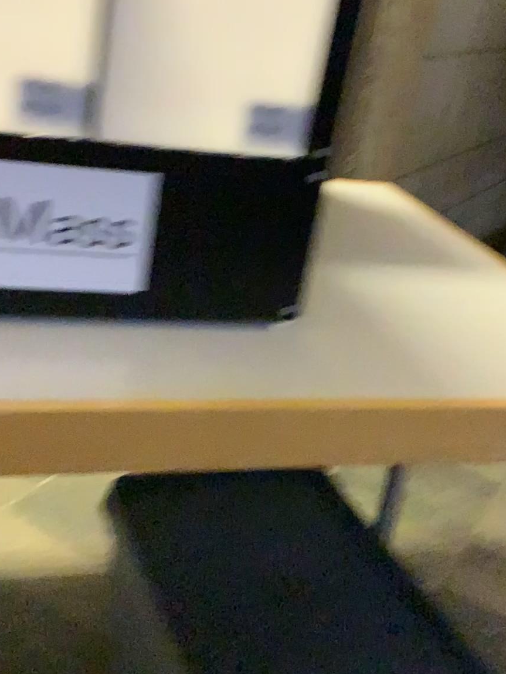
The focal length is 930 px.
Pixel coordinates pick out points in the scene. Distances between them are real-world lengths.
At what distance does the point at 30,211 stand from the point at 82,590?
99cm

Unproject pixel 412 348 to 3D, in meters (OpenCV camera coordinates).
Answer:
(0.18, 0.01, 1.07)

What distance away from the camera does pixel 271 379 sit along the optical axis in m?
0.94

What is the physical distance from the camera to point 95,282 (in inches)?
37.6

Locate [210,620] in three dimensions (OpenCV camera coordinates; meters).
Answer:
(-0.05, 0.36, 1.21)

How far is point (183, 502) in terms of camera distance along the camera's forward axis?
1.44 m

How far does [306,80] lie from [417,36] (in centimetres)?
151

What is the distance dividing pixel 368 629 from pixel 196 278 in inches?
21.9

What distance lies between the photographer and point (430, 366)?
1.04 meters

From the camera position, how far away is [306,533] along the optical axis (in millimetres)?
1417

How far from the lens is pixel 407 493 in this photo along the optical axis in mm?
2214

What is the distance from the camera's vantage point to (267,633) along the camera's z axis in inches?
47.6

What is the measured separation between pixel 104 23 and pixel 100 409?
14.1 inches

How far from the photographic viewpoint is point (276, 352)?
1000 millimetres

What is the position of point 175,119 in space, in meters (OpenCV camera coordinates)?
(-0.08, -0.22, 0.92)

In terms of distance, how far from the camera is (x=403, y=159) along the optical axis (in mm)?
2633
